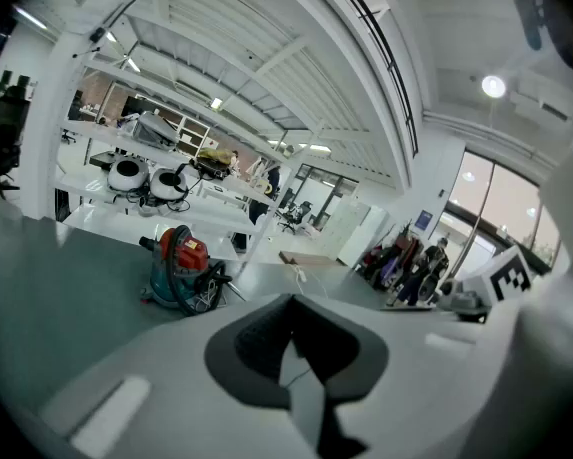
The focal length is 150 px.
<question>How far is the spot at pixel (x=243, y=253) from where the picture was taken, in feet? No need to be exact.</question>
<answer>Approx. 8 ft.</answer>
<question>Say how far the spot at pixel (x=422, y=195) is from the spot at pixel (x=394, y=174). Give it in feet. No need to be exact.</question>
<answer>Approx. 4 ft.</answer>
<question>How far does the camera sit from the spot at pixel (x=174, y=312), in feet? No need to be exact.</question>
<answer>Approx. 2 ft.</answer>
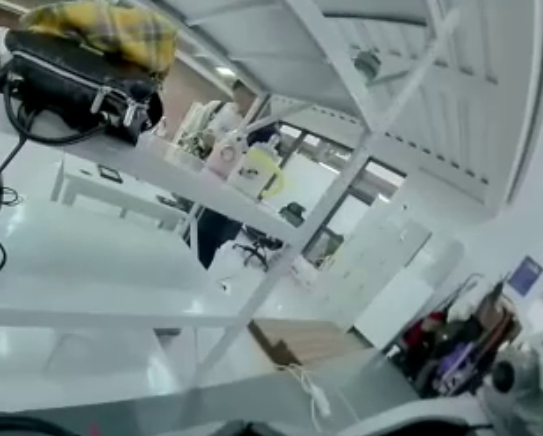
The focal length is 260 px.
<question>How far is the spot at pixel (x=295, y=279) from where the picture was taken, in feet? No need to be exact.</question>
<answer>Approx. 14 ft.</answer>
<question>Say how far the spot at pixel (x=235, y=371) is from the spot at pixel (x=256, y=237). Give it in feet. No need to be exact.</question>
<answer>Approx. 9 ft.</answer>
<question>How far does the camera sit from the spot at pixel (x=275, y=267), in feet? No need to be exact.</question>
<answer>Approx. 3 ft.</answer>
